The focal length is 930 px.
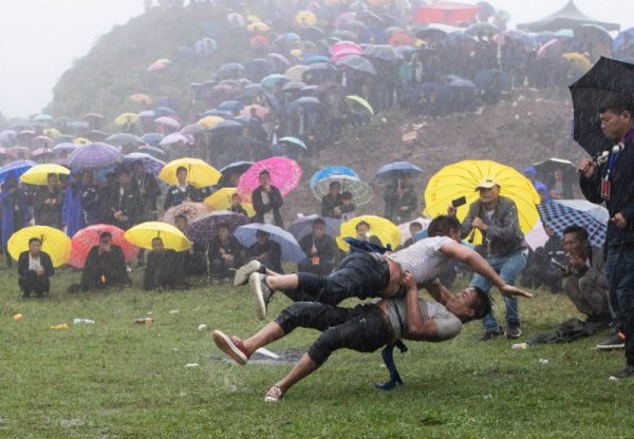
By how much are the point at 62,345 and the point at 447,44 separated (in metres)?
20.6

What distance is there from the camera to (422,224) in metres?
16.4

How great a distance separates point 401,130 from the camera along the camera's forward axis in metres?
28.0

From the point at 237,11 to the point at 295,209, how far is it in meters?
29.8

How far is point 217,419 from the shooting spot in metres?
6.61

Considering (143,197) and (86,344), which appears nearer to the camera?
(86,344)

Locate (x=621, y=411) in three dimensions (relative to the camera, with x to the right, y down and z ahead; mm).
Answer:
(2075, 1305, 6312)

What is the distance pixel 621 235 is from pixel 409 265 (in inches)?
68.7

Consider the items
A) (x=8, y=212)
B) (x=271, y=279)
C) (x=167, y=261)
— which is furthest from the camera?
(x=8, y=212)

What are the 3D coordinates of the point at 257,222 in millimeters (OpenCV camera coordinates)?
(-1132, 50, 17594)

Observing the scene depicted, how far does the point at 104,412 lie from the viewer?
7289 millimetres

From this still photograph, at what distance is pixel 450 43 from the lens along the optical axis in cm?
2942

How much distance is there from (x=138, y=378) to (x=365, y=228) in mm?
7453

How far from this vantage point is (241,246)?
17094 mm

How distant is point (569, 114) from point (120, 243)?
54.1 feet

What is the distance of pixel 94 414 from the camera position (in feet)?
23.5

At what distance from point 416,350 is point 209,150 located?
636 inches

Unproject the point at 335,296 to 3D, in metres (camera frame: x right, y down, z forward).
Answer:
(0.15, 0.60, 7.32)

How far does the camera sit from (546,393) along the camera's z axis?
708cm

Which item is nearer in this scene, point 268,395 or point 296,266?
point 268,395

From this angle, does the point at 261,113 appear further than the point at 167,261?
Yes

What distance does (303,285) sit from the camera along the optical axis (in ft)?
24.0

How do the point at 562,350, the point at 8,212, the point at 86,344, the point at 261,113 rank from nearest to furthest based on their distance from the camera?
the point at 562,350, the point at 86,344, the point at 8,212, the point at 261,113
